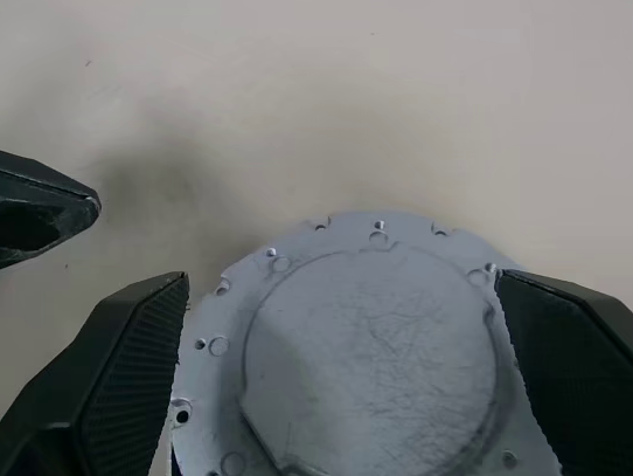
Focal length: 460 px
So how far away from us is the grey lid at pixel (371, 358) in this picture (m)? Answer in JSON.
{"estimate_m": 0.097}
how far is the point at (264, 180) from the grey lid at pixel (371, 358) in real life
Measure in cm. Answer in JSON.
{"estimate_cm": 10.1}
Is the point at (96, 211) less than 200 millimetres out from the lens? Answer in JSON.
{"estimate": true}
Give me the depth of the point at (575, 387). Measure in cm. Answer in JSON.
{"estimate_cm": 7.4}
